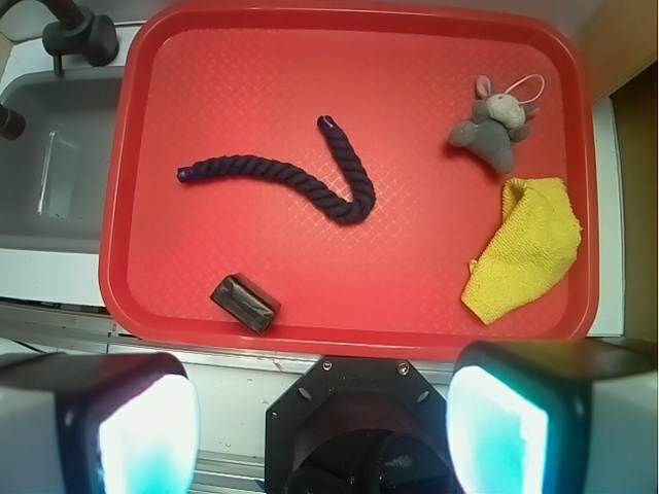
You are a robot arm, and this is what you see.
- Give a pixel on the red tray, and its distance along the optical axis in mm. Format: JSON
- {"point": [153, 61], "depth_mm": 311}
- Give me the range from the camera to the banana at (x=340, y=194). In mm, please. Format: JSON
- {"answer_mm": null}
